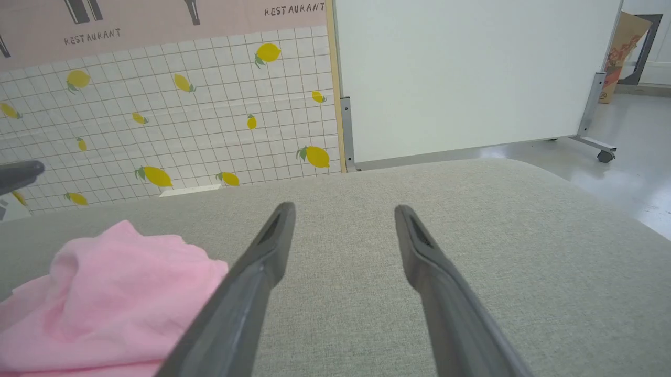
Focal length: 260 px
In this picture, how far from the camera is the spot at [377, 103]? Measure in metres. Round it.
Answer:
Estimated at 1.05 m.
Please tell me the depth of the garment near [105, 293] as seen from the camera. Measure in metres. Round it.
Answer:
Roughly 0.18 m from the viewpoint.
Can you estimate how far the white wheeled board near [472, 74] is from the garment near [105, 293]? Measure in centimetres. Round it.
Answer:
Straight line: 122 cm.
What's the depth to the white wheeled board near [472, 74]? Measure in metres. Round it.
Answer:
It's about 1.02 m away.
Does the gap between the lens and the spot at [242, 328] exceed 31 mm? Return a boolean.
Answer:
True
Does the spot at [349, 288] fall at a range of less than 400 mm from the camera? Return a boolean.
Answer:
True
